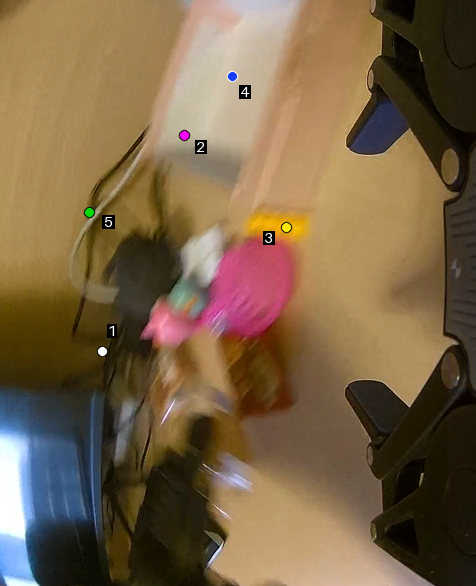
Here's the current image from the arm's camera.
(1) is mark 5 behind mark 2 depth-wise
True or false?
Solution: True.
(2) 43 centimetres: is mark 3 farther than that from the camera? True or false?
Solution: False.
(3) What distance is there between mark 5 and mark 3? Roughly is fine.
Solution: Between mark 5 and mark 3, the distance is 28 centimetres.
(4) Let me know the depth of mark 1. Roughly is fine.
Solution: Seen from the camera, mark 1 lies at a depth of 53 centimetres.
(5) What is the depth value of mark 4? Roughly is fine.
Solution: In camera coordinates, mark 4 has a depth of 34 centimetres.
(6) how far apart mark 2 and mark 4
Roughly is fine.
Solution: The distance separating mark 2 and mark 4 is roughly 9 centimetres.
